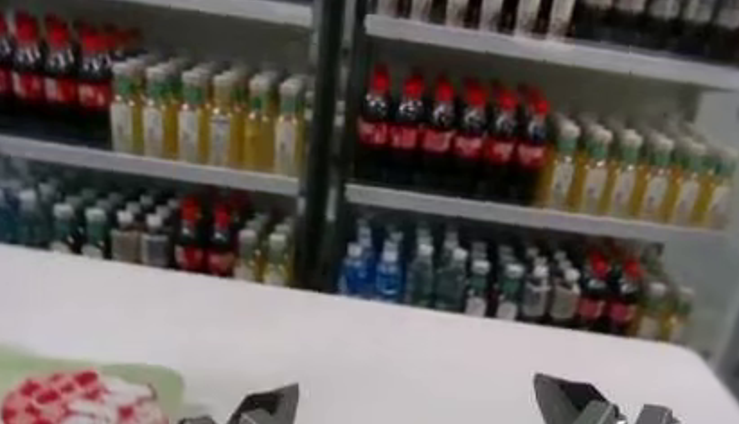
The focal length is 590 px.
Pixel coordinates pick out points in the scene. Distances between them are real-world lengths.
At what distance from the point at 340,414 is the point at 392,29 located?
38.12 inches

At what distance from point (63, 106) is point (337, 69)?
62.6cm

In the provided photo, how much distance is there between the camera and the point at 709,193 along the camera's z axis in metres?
1.30

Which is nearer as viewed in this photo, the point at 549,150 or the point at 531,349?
the point at 531,349

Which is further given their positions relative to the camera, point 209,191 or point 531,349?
point 209,191

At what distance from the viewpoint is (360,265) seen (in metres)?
1.40

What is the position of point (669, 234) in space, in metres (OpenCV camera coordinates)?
(0.689, 0.051, 1.306)

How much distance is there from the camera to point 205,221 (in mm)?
1425

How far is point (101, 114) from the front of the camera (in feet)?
4.47

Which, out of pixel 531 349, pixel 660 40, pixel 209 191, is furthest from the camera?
pixel 209 191

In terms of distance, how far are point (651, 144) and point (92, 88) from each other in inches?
48.63

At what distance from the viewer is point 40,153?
4.439 feet

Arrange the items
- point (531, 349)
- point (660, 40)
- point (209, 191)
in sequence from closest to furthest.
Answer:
point (531, 349)
point (660, 40)
point (209, 191)

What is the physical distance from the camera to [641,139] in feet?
4.21

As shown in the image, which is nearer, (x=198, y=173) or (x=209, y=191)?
(x=198, y=173)

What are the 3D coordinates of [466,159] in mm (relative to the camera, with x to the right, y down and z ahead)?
(221, -118, 1334)

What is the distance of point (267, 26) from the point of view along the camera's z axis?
1544 mm

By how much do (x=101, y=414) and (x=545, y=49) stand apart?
1.12m

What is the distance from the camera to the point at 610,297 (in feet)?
4.49

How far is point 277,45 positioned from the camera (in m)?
1.57

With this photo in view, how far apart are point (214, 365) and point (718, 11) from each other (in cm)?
127.0

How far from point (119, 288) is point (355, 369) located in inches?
10.23

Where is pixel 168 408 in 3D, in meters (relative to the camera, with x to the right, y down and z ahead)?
(-0.142, 0.139, 0.413)
